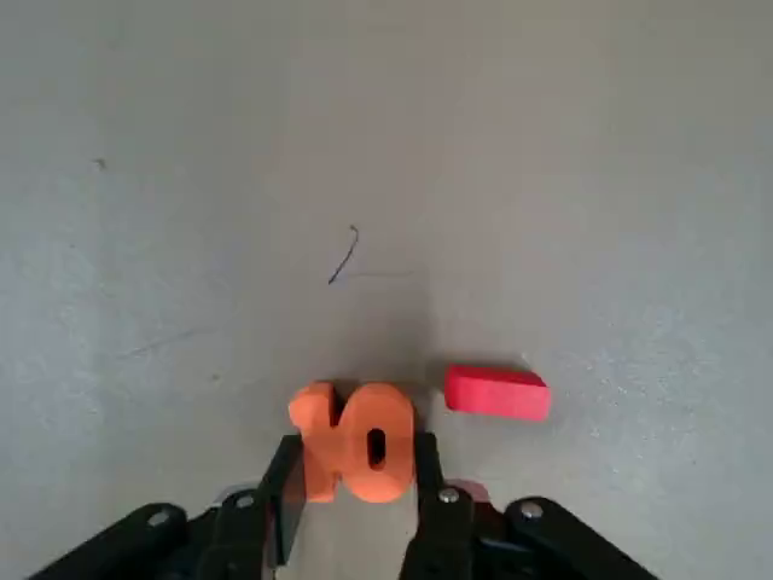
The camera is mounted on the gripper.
the red bar size along longest axis - 1.3 inches
true width of the red bar - 0.6 inches
the orange ten z-depth - 5.8 inches
